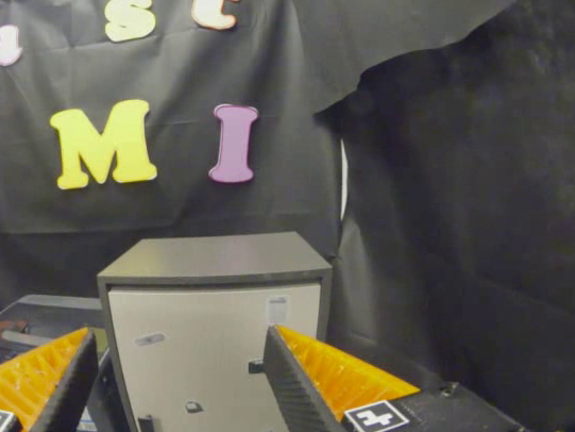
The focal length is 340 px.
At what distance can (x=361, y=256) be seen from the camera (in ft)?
2.907

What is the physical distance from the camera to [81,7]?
67.4 centimetres

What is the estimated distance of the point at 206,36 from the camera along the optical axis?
784mm

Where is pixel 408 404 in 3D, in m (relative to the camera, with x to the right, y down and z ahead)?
(0.043, 0.064, 0.084)

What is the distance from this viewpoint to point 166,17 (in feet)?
2.478

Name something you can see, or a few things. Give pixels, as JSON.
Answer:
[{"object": "beige cabinet", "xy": [200, 385]}]

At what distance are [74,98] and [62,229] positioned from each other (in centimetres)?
40.1

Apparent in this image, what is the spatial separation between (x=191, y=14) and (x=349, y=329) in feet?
3.525

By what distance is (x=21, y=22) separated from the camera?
24.35 inches

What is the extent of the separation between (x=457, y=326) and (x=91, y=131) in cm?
100.2

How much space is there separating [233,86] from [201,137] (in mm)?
181

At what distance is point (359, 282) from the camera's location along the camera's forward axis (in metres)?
0.877

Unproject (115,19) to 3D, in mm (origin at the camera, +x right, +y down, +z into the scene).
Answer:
(-433, -635, 713)

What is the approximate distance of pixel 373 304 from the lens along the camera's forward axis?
83.1 cm

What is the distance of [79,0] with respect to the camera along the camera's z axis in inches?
26.31
